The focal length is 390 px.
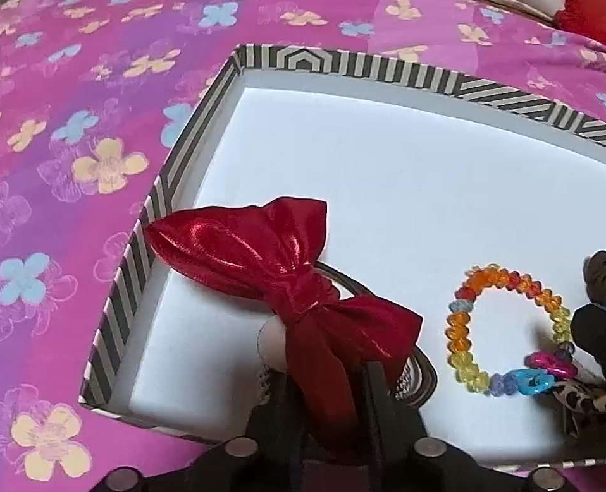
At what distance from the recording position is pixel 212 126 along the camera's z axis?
0.21 m

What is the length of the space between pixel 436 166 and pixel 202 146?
0.438 feet

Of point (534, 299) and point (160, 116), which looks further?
point (160, 116)

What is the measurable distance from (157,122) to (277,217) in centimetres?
15.5

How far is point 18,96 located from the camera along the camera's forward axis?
279 millimetres

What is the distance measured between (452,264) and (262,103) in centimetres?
15.7

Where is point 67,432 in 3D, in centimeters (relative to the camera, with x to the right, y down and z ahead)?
(-10.3, 7.6, 13.0)

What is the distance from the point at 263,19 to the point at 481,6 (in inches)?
12.14

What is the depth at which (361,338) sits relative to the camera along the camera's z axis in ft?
0.37

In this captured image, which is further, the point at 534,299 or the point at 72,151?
the point at 72,151

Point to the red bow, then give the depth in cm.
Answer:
(286, 280), 12.1 cm

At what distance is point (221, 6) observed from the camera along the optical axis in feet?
1.19

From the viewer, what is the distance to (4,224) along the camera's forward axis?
19.0cm

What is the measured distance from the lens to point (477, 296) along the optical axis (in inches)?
6.70

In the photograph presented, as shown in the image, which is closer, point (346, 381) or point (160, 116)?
point (346, 381)

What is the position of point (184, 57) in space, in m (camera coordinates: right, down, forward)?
(-0.103, -0.162, 0.296)

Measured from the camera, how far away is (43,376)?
14.3cm

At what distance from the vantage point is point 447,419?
0.14m
